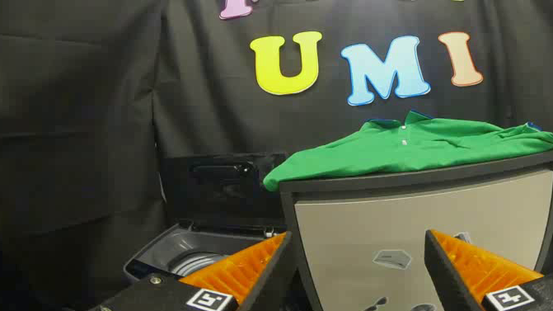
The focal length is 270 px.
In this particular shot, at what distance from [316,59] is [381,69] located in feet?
0.958

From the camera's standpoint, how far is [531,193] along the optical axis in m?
0.240

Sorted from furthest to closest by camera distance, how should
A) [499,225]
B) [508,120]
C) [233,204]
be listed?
[508,120] > [233,204] > [499,225]

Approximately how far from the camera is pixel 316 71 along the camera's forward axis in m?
1.097

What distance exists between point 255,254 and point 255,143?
39.37 inches

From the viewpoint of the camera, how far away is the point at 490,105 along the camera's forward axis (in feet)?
2.785

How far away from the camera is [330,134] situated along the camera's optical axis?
1082 mm

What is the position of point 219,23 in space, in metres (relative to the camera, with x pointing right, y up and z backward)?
(-0.324, 0.694, -1.149)

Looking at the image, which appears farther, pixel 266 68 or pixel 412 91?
pixel 266 68

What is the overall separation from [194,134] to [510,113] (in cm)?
137.1

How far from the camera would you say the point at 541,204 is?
0.780ft

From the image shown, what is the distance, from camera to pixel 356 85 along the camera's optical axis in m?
1.048

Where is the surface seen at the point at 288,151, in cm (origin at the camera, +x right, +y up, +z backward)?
(4.6, 1.9, -111.1)

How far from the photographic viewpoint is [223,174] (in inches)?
25.90

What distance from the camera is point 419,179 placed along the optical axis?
28.7 centimetres

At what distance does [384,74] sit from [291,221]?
908mm

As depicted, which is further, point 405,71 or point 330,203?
point 405,71

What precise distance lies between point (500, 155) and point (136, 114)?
1214 millimetres

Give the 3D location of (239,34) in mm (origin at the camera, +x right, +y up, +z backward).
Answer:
(-212, 626, -1149)

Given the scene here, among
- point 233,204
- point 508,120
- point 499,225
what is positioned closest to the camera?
point 499,225

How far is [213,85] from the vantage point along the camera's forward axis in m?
1.153

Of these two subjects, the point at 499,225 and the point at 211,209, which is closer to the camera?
the point at 499,225
